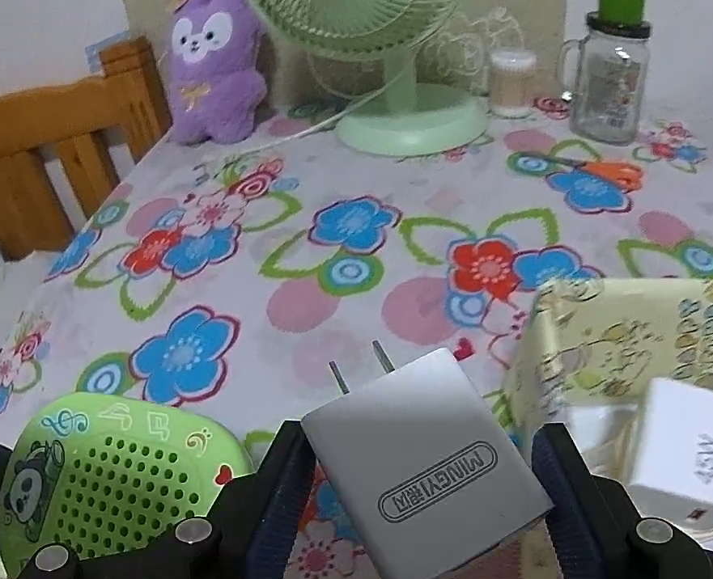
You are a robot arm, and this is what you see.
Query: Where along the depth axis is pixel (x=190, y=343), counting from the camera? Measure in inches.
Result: Measured from the camera, pixel (x=190, y=343) is 13.7 inches away.
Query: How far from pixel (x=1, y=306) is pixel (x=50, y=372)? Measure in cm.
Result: The real-world distance between pixel (x=50, y=372) and pixel (x=1, y=306) is approximately 29.6 centimetres.
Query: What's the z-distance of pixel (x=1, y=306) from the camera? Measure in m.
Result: Looking through the camera, pixel (x=1, y=306) is about 0.537 metres away.
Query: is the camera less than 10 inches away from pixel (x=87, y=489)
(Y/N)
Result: Y
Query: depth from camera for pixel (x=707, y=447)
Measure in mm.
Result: The estimated depth of pixel (x=707, y=447) from the camera is 155 millimetres.
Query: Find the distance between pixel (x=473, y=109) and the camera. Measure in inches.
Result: Pixel (x=473, y=109) lies at roughly 21.0 inches from the camera.
